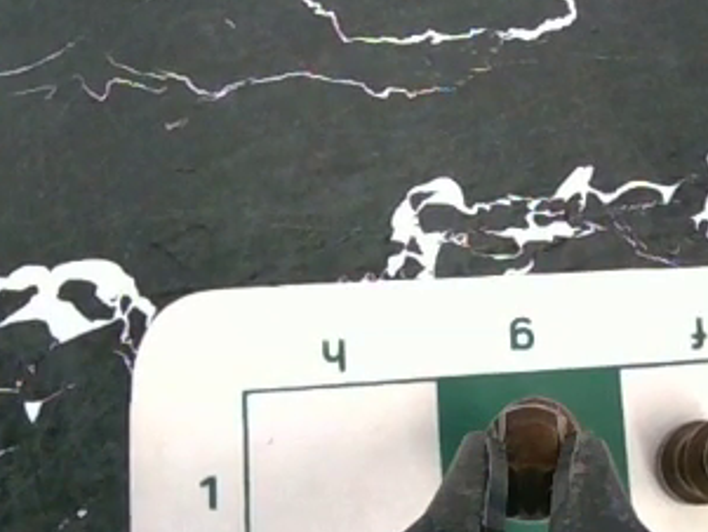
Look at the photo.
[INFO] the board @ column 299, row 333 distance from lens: 21 cm.
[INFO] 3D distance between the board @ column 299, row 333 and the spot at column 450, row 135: 5 cm.
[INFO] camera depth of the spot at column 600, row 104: 22 cm.
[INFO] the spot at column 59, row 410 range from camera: 21 cm.
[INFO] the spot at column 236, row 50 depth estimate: 23 cm.
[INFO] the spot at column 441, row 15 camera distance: 23 cm.
